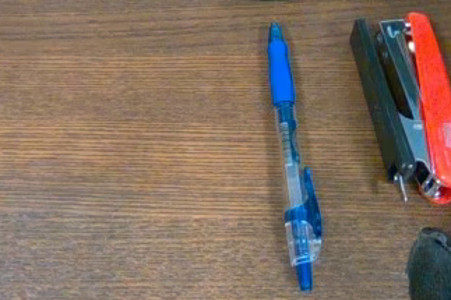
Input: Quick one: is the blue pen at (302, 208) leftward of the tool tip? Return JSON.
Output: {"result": false}
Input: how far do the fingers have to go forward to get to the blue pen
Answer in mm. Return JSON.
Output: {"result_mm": 87}
